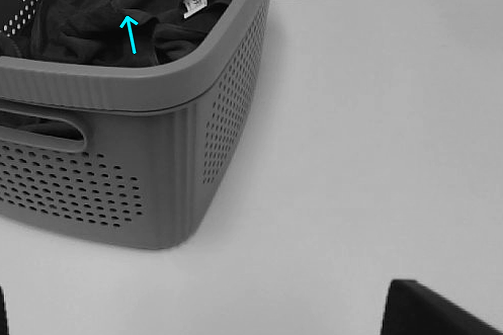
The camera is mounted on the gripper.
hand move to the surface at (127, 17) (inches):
2 to the left, 2 up, 16 forward
